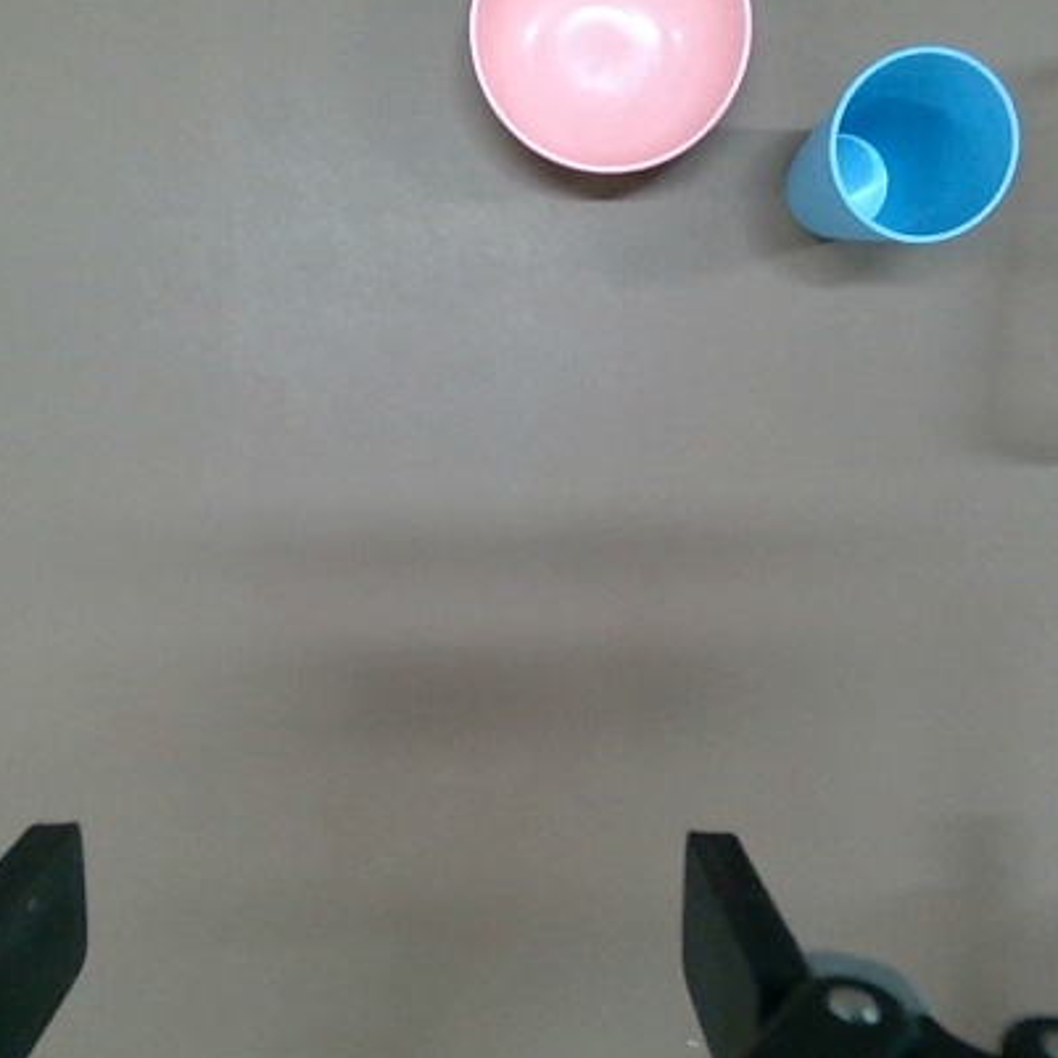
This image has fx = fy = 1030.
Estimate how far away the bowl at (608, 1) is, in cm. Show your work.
Physical span: about 13.6 cm
Edges: (470, 26), (750, 26)
Span in the image = 750 - 470 = 280 px
Depth = focal length * physical span / span in the image = 1030 * 13.6 / 280 = 50.0 cm
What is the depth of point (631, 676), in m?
0.58
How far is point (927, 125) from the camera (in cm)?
49.1
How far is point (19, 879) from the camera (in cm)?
13.1
